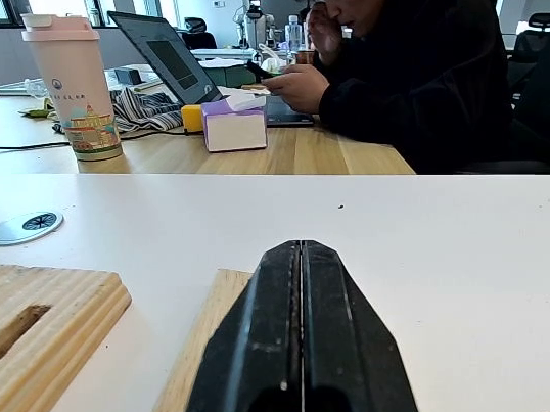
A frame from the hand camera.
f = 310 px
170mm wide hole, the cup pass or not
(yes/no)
Yes.
